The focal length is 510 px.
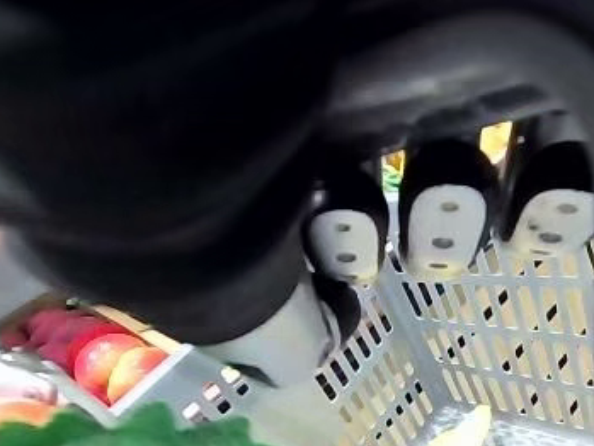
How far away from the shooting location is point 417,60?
2.46 inches

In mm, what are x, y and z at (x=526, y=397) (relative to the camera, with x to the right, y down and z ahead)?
(160, 121, 335)

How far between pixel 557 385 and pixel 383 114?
1.035 feet

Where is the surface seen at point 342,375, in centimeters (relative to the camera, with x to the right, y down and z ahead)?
(3.0, 10.1, 32.8)

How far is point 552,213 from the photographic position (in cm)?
8.9

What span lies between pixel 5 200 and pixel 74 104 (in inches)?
0.73

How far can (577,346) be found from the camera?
0.958ft

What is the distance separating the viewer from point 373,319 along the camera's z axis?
35.1cm

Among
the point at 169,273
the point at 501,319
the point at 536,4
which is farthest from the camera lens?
the point at 501,319

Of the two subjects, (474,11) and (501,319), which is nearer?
(474,11)

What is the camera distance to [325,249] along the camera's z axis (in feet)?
0.324

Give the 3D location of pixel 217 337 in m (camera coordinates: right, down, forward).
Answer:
(-0.014, 0.021, 0.092)

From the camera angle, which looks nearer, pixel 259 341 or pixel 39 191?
pixel 39 191

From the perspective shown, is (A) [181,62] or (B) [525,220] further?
(B) [525,220]

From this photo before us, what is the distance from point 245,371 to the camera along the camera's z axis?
107 millimetres

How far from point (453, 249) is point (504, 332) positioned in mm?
257

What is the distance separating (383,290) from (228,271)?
0.951ft

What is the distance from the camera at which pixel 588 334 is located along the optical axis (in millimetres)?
281

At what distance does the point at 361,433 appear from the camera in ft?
1.113

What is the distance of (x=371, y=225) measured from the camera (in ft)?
0.303

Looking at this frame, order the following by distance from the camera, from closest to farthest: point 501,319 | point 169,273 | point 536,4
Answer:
point 536,4, point 169,273, point 501,319

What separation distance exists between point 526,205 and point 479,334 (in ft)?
0.903

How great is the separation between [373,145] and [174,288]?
0.121ft
